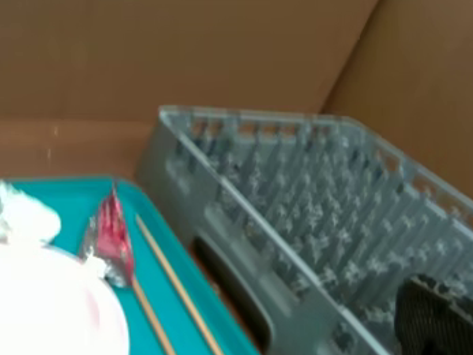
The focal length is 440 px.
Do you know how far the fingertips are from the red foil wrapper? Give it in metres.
About 0.365 meters
